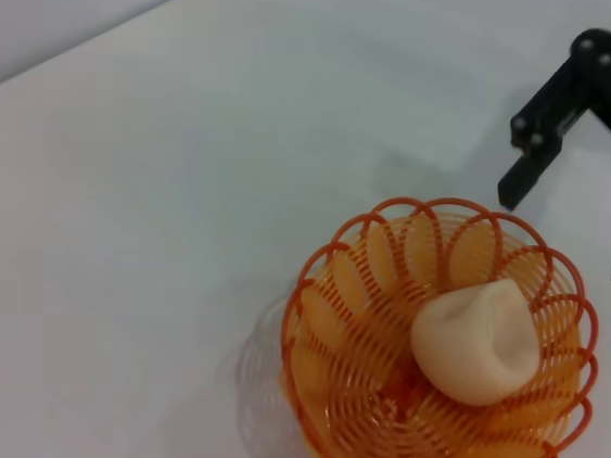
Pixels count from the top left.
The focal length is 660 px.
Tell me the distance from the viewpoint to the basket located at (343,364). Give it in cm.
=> 32.1 cm
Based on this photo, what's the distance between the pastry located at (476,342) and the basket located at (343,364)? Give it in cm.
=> 6.4 cm
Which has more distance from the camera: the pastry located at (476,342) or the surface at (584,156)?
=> the surface at (584,156)
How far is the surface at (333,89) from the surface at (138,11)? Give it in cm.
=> 16.6 cm
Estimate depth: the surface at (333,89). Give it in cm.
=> 50.6 cm
